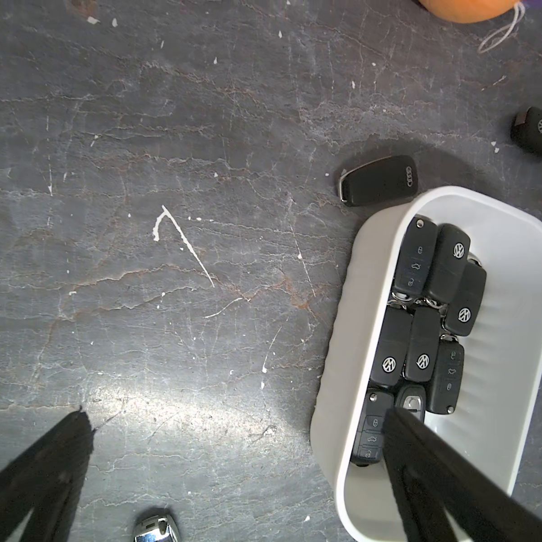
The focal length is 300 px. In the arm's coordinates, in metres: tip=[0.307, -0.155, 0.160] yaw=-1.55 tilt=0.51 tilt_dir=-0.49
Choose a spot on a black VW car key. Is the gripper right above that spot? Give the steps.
Black VW car key: pixel (541, 132)
Going straight down, the gripper lands at: (187, 323)
Offset right in the image ≈ 0.334 m
Offset up in the image ≈ 0.158 m
Image right, in the arm's axes = (cos(yaw), sin(yaw)) = (cos(-1.55), sin(-1.55)) = (0.021, -1.000)
Image up, in the arm's axes = (-sin(yaw), cos(yaw)) = (1.000, 0.021)
Move = offset right · image right + offset up · image up = 0.334 · (0.021, -1.000) + 0.158 · (1.000, 0.021) = (0.165, -0.331) m
Goal = tip + move = (0.307, -0.155) + (0.165, -0.331) = (0.472, -0.486) m
Length of the move = √(0.165² + (-0.331)²) = 0.370 m
Lined up (within 0.02 m)? 0.370 ≥ 0.02, so no
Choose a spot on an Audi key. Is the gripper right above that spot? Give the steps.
Audi key: pixel (378, 181)
Going straight down, the gripper lands at: (187, 323)
Offset right in the image ≈ 0.153 m
Offset up in the image ≈ 0.106 m
Image right, in the arm's axes = (cos(yaw), sin(yaw)) = (cos(-1.55), sin(-1.55)) = (0.021, -1.000)
Image up, in the arm's axes = (-sin(yaw), cos(yaw)) = (1.000, 0.021)
Move = offset right · image right + offset up · image up = 0.153 · (0.021, -1.000) + 0.106 · (1.000, 0.021) = (0.109, -0.151) m
Goal = tip + move = (0.307, -0.155) + (0.109, -0.151) = (0.416, -0.306) m
Length of the move = √(0.109² + (-0.151)²) = 0.186 m
Lined up (within 0.02 m)? 0.186 ≥ 0.02, so no
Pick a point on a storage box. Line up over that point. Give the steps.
Storage box: pixel (344, 351)
Going straight down, the gripper lands at: (187, 323)
Offset right in the image ≈ 0.115 m
Offset up in the image ≈ -0.018 m
Image right, in the arm's axes = (cos(yaw), sin(yaw)) = (cos(-1.55), sin(-1.55)) = (0.021, -1.000)
Image up, in the arm's axes = (-sin(yaw), cos(yaw)) = (1.000, 0.021)
Move = offset right · image right + offset up · image up = 0.115 · (0.021, -1.000) + (-0.018) · (1.000, 0.021) = (-0.016, -0.115) m
Goal = tip + move = (0.307, -0.155) + (-0.016, -0.115) = (0.291, -0.270) m
Length of the move = √((-0.016)² + (-0.115)²) = 0.116 m
Lined up before moving (within 0.02 m)? 0.116 ≥ 0.02, so no
